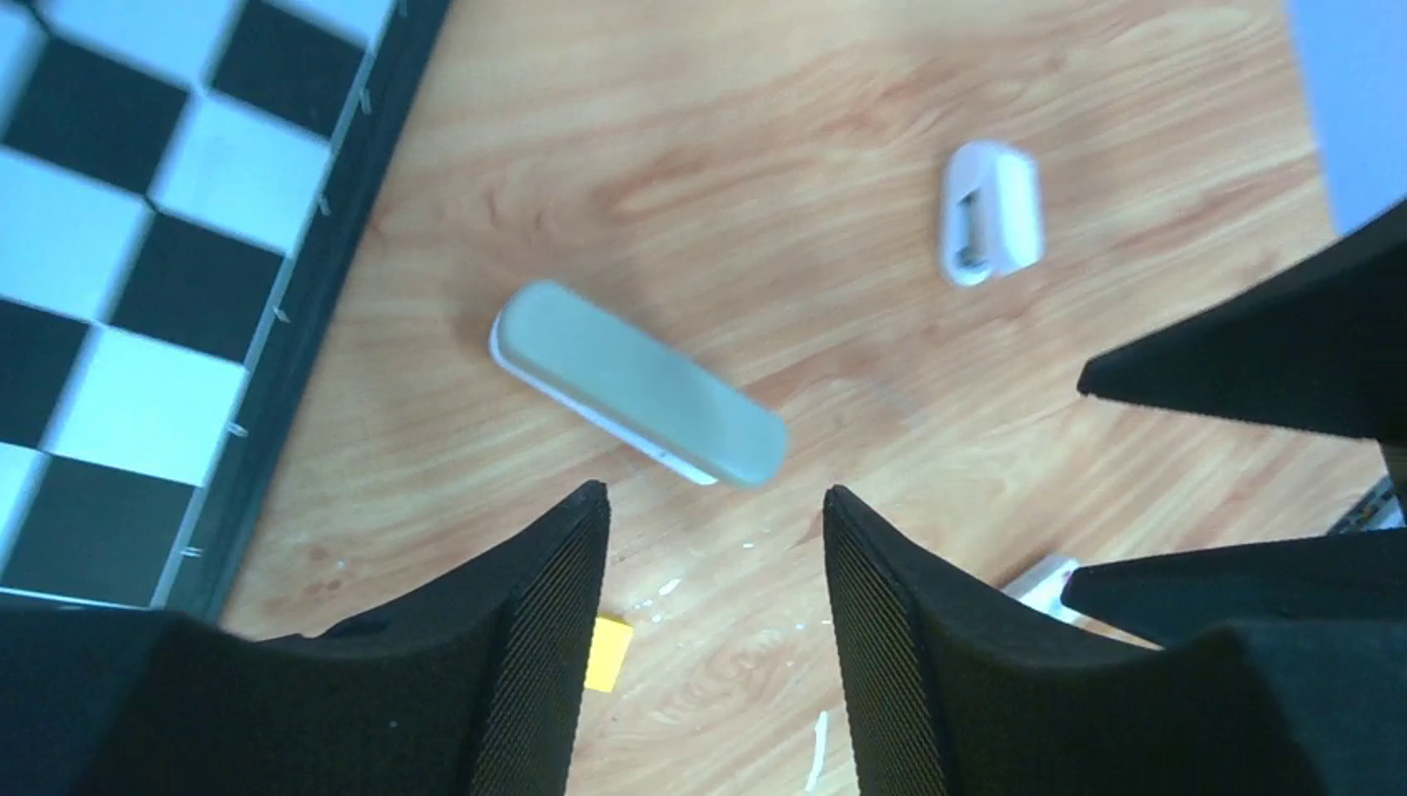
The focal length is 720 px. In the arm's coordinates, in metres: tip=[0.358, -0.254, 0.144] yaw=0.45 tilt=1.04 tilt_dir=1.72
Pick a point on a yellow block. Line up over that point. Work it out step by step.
Yellow block: pixel (613, 634)
Going straight down, the gripper lands at: (559, 482)
Error right in the picture ≈ 0.019 m
Error up in the picture ≈ -0.055 m
Picture right, in the arm's axes = (cos(yaw), sin(yaw)) = (cos(0.45), sin(0.45)) = (0.900, 0.435)
Picture up, in the arm's axes = (-sin(yaw), cos(yaw)) = (-0.435, 0.900)
Move = error right × picture right + error up × picture up = 0.019 × (0.900, 0.435) + (-0.055) × (-0.435, 0.900) = (0.041, -0.041) m
New position = tip + move = (0.358, -0.254) + (0.041, -0.041) = (0.399, -0.295) m
Length of the move = √(0.041² + (-0.041)²) = 0.058 m
Lined up before moving (within 0.02 m)? 0.058 ≥ 0.02, so no
